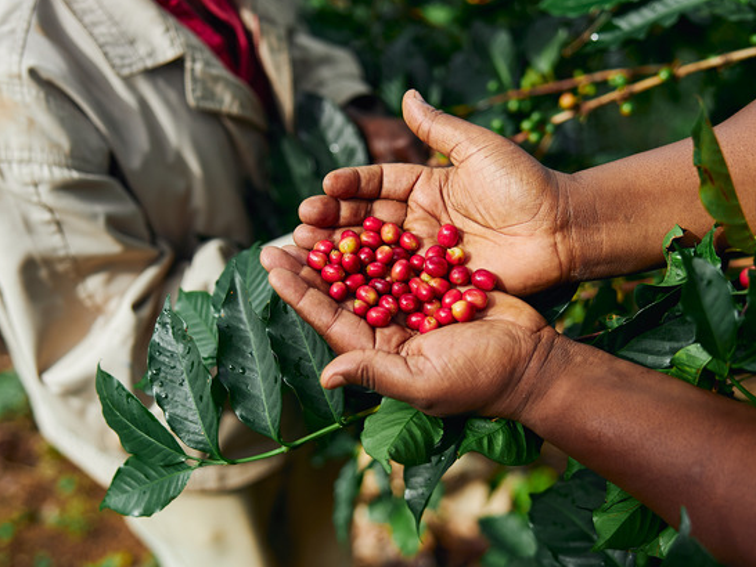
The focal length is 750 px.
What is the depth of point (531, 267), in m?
0.513
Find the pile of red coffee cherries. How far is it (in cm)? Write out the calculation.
Pixel: (402, 275)
Edge pixels: (308, 255), (486, 293)
Apparent size = √((486 - 308)² + (293 - 255)²) = 182 px
Actual size ≈ 12.8 cm
Depth = focal length × actual size / apparent size = 750 × 12.8 / 182 = 52.7 cm
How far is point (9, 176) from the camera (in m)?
0.545
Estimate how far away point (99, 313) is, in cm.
61.5
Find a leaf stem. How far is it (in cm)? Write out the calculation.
Pixel: (294, 443)
Edge pixels: (197, 465), (378, 410)
Apparent size = √((378 - 197)² + (465 - 410)²) = 189 px
Actual size ≈ 10.3 cm
Depth = focal length × actual size / apparent size = 750 × 10.3 / 189 = 40.9 cm
